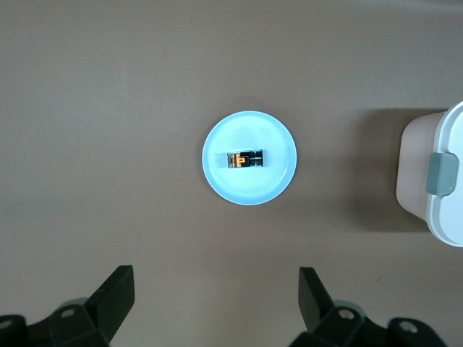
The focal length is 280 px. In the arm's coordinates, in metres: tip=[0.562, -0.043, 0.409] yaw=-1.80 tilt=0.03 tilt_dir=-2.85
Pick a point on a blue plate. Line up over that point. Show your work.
Blue plate: at (247, 130)
Spot straight below the gripper: (225, 183)
Offset right in the picture ≈ 0.046 m
Offset up in the picture ≈ 0.106 m
Picture right, in the arm's axes = (cos(yaw), sin(yaw)) = (cos(-1.80), sin(-1.80)) = (-0.227, -0.974)
Picture up, in the arm's axes = (-sin(yaw), cos(yaw)) = (0.974, -0.227)
Move = offset right * picture right + offset up * picture up = 0.046 * (-0.227, -0.974) + 0.106 * (0.974, -0.227) = (0.093, -0.069) m
Target = tip + move = (0.562, -0.043) + (0.093, -0.069) = (0.655, -0.112) m
Length of the move = sqrt(0.093^2 + (-0.069)^2) = 0.116 m
Already lined up (within 0.02 m)? 0.116 >= 0.02, so no
